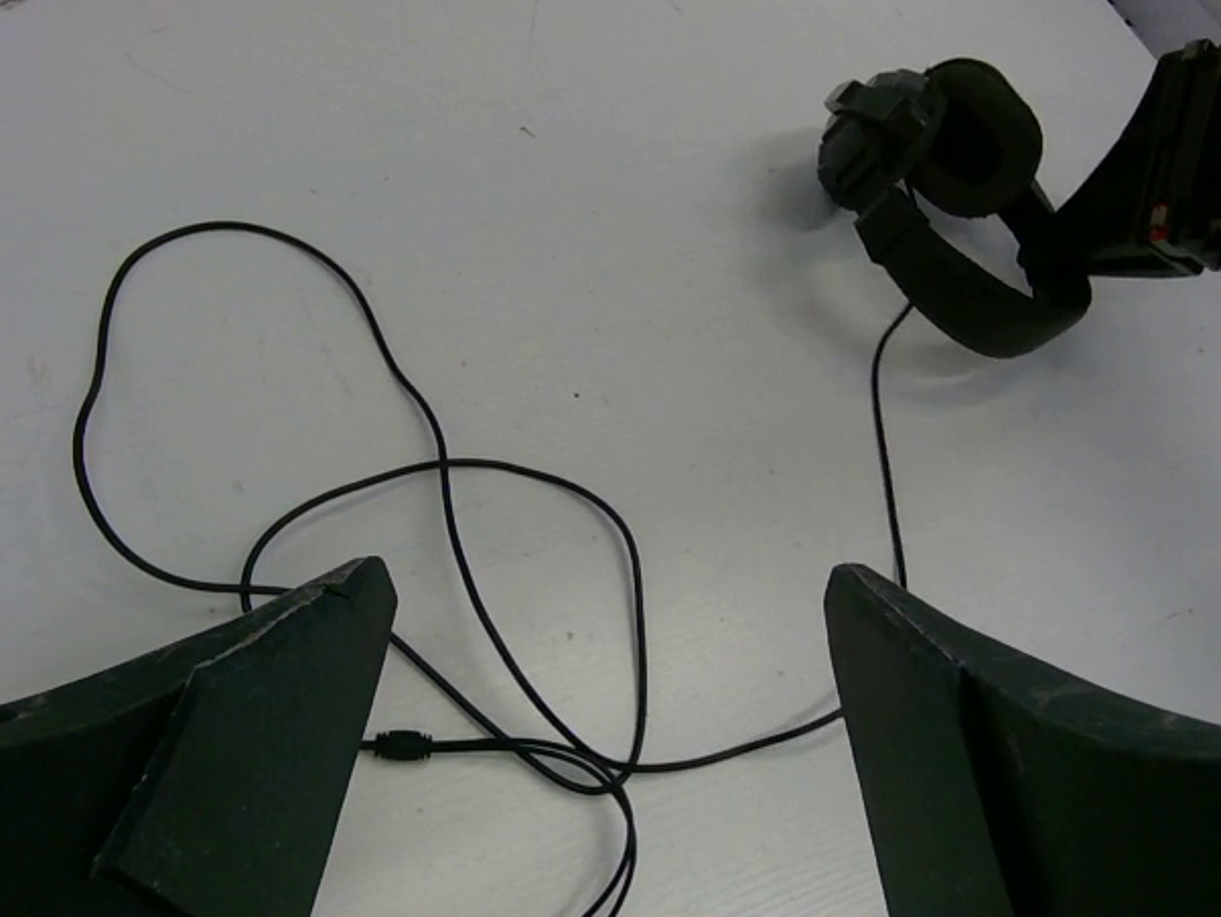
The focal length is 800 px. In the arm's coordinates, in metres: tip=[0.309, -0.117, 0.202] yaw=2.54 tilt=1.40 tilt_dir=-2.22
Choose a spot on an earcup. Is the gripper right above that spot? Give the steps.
Earcup: pixel (984, 157)
Spot straight below the gripper: (496, 757)
Gap right in the picture ≈ 0.240 m
Gap up in the picture ≈ 0.327 m
Picture right, in the arm's axes = (cos(yaw), sin(yaw)) = (cos(2.54), sin(2.54)) = (-0.824, 0.566)
Picture up, in the arm's axes = (-sin(yaw), cos(yaw)) = (-0.566, -0.824)
Move = gap right × picture right + gap up × picture up = 0.240 × (-0.824, 0.566) + 0.327 × (-0.566, -0.824) = (-0.383, -0.134) m
Goal = tip + move = (0.309, -0.117) + (-0.383, -0.134) = (-0.074, -0.251) m
Length of the move = √((-0.383)² + (-0.134)²) = 0.406 m
Lined up (within 0.02 m)? 0.406 ≥ 0.02, so no
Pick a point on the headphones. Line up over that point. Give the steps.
Headphones: pixel (948, 132)
Spot straight below the gripper: (496, 757)
Gap right in the picture ≈ 0.219 m
Gap up in the picture ≈ 0.342 m
Picture right, in the arm's axes = (cos(yaw), sin(yaw)) = (cos(2.54), sin(2.54)) = (-0.824, 0.566)
Picture up, in the arm's axes = (-sin(yaw), cos(yaw)) = (-0.566, -0.824)
Move = gap right × picture right + gap up × picture up = 0.219 × (-0.824, 0.566) + 0.342 × (-0.566, -0.824) = (-0.374, -0.158) m
Goal = tip + move = (0.309, -0.117) + (-0.374, -0.158) = (-0.065, -0.275) m
Length of the move = √((-0.374)² + (-0.158)²) = 0.406 m
Lined up already (within 0.02 m)? 0.406 ≥ 0.02, so no
